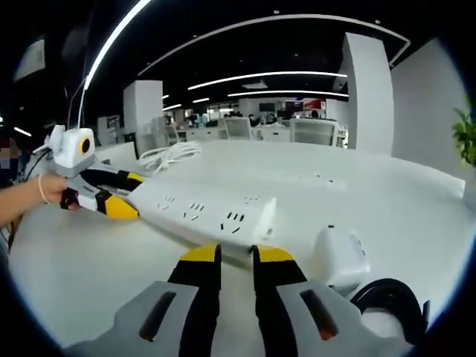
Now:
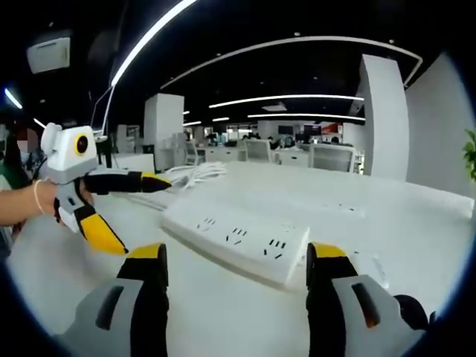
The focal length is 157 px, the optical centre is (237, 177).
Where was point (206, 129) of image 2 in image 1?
[186, 111]
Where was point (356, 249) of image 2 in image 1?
[331, 222]
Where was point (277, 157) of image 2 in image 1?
[258, 133]
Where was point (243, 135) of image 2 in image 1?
[224, 114]
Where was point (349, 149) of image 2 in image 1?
[332, 124]
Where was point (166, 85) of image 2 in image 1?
[143, 72]
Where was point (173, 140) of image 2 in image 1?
[154, 126]
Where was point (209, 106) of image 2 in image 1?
[188, 88]
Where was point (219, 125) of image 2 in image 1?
[200, 106]
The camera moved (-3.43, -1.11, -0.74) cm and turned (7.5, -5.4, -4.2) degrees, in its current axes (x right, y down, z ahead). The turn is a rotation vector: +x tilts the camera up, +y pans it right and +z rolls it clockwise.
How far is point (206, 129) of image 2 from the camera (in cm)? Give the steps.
Match in image 1: (186, 111)
Lens distortion: too large to triangulate
Depth by eye ≈ 515.3 cm
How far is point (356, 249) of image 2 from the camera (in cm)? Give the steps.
Match in image 1: (331, 222)
Lens distortion: too large to triangulate
Depth by eye ≈ 15.8 cm
